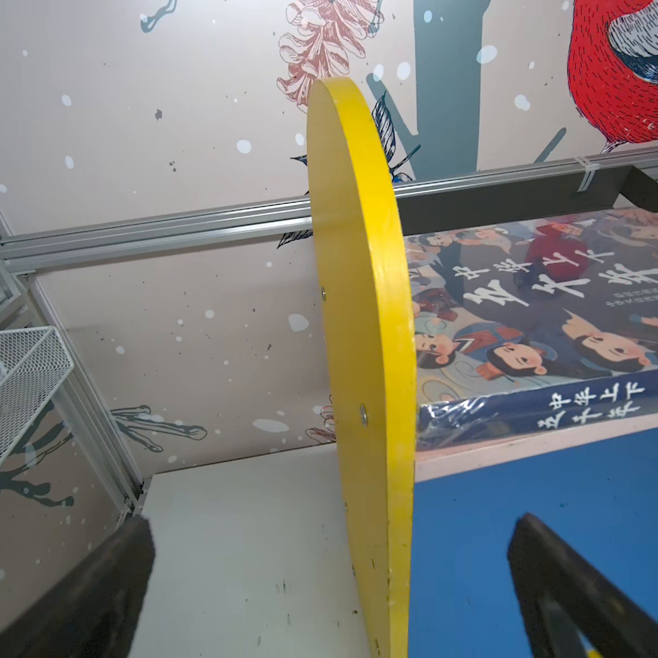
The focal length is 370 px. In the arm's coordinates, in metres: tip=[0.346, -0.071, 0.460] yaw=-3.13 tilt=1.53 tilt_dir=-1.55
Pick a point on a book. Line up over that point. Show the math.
Book: at (600, 315)
Where the gripper would land: (331, 568)
Error right in the picture ~ 0.135 m
Error up in the picture ~ 0.100 m
Picture right, in the arm's axes = (cos(yaw), sin(yaw)) = (cos(-3.13), sin(-3.13)) = (-1.000, -0.012)
Picture up, in the arm's axes = (-sin(yaw), cos(yaw)) = (0.012, -1.000)
Move = error right * picture right + error up * picture up = 0.135 * (-1.000, -0.012) + 0.100 * (0.012, -1.000) = (-0.134, -0.102) m
New position = tip + move = (0.346, -0.071) + (-0.134, -0.102) = (0.212, -0.173) m
Distance to move = sqrt((-0.134)**2 + (-0.102)**2) = 0.168 m
Lined up already (within 0.02 m)? 0.168 >= 0.02, so no
